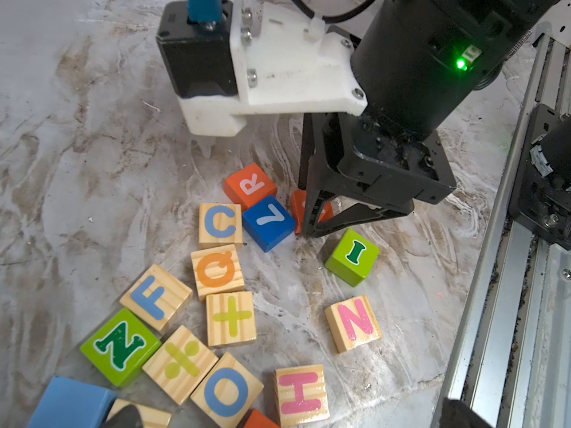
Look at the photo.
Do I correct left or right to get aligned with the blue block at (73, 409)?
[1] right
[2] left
2
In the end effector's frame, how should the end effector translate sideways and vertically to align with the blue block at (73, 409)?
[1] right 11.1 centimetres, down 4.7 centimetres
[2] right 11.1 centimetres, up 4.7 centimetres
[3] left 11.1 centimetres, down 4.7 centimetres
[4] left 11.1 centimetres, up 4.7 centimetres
3
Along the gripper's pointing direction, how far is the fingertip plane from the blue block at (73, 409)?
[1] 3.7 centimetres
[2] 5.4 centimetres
1
